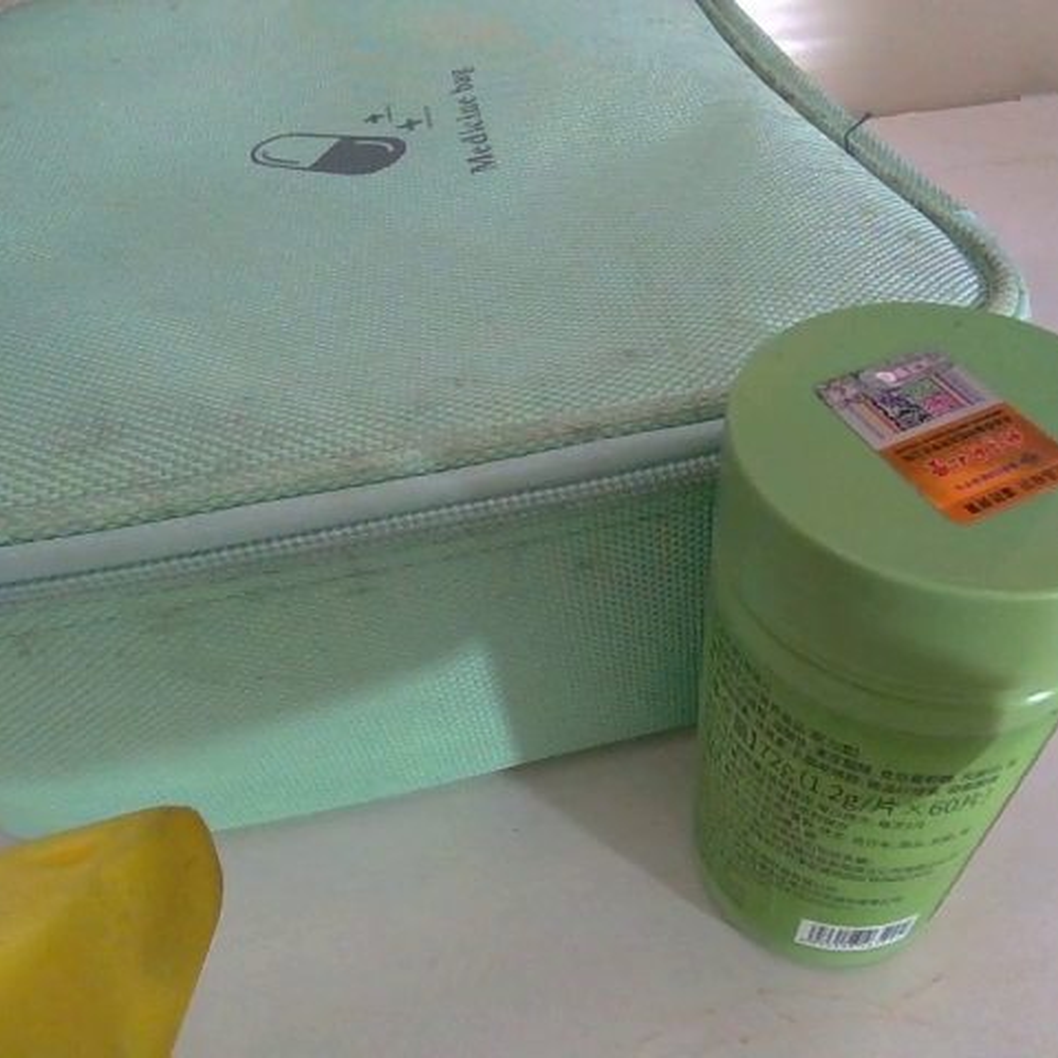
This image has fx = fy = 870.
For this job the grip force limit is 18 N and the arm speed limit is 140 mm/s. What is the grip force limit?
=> The grip force limit is 18 N.
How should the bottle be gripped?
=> Grip it around its sides and keep it upright, without twisting the lid.
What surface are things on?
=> A pale, off-white flat surface
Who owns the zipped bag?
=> I can't tell from the photo who owns the bag.
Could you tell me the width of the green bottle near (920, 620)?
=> 4.5 cm.
